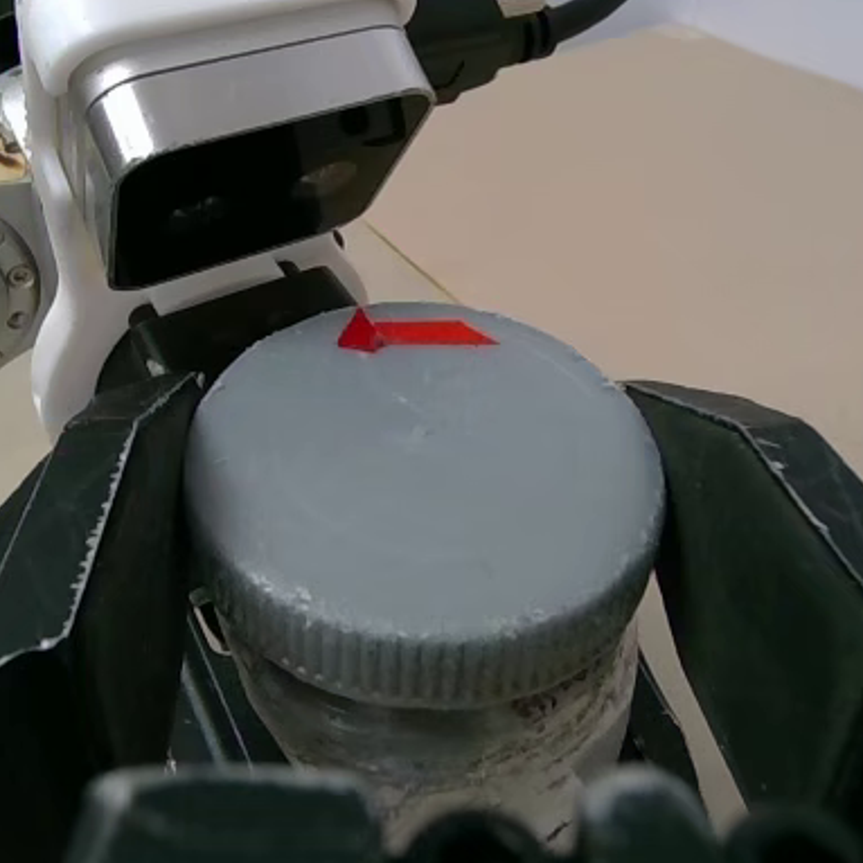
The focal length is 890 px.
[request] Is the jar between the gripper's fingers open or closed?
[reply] The jar is closed, with its lid on.
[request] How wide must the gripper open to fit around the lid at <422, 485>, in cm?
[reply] 4.5 cm
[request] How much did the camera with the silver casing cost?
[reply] I can't tell the camera's price from this photo.
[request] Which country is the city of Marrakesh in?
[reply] Morocco
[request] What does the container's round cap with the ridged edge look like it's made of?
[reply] Probably gray plastic
